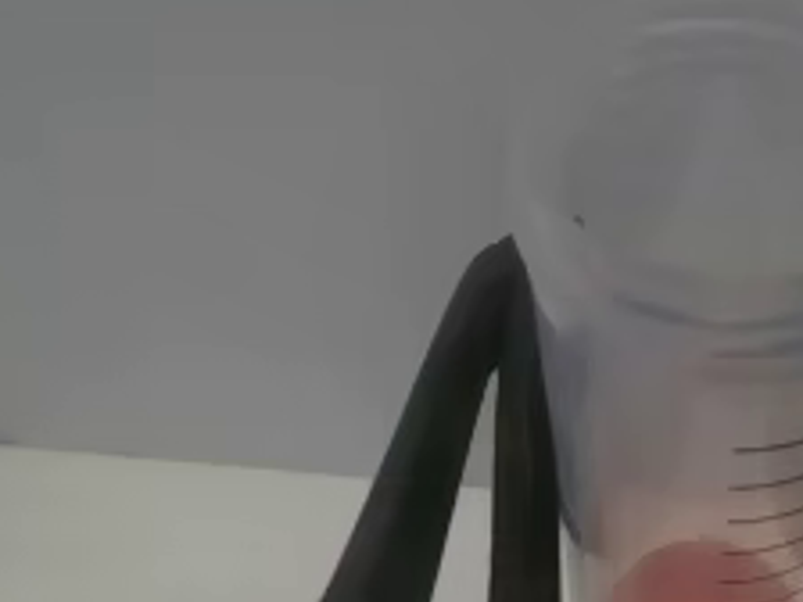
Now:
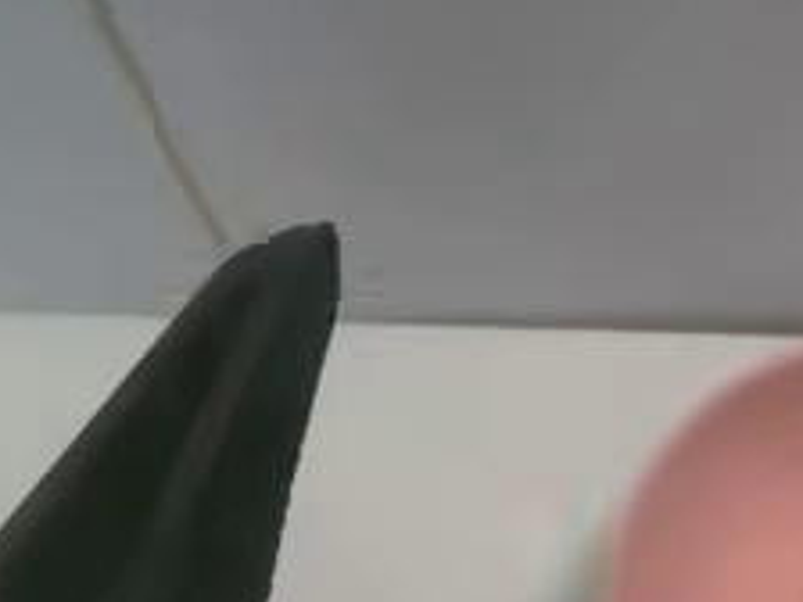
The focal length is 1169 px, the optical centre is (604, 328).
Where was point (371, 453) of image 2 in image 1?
out of view
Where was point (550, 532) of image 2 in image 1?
out of view
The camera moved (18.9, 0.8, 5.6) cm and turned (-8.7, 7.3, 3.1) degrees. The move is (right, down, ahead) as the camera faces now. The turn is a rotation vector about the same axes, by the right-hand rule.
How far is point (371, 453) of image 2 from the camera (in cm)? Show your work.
In image 1: out of view, so can't triangulate
Depth: about 36.8 cm
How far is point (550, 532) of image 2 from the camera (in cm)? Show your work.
In image 1: out of view, so can't triangulate
Depth: about 34.7 cm
